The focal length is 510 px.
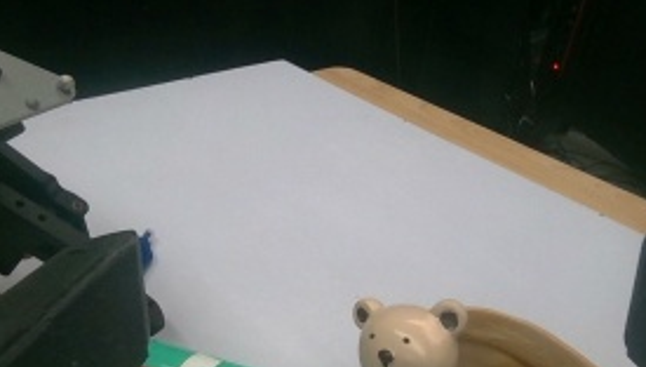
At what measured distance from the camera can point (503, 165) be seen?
1.565 ft

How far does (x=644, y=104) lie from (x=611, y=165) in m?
0.234

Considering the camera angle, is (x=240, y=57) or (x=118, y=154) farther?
(x=240, y=57)

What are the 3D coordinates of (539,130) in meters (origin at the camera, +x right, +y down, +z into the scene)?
(0.855, -0.207, 2.021)

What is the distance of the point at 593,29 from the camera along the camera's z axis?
1825mm

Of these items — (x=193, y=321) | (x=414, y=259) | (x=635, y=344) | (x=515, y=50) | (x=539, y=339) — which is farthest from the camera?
(x=515, y=50)

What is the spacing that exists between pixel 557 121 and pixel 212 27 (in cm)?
145.2

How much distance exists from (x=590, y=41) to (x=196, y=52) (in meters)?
1.424

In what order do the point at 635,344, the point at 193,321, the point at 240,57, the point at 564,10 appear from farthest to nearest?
the point at 564,10, the point at 240,57, the point at 193,321, the point at 635,344

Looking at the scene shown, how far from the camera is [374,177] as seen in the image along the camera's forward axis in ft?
1.328

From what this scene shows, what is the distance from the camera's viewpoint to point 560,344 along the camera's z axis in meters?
0.163

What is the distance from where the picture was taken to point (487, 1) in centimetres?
142.0

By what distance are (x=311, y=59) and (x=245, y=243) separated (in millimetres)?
1152

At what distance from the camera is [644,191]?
1.679 meters

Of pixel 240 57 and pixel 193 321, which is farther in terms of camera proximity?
pixel 240 57

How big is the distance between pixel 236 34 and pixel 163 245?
99.8cm

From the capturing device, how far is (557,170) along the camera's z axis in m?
0.479

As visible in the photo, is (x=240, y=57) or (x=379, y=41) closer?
(x=240, y=57)

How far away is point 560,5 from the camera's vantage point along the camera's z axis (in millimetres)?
1898

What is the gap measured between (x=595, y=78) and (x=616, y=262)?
1.752m

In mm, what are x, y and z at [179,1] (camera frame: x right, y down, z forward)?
(-300, -380, 1096)

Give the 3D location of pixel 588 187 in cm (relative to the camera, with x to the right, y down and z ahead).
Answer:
(24.0, 0.3, 45.8)

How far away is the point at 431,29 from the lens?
1.468 metres
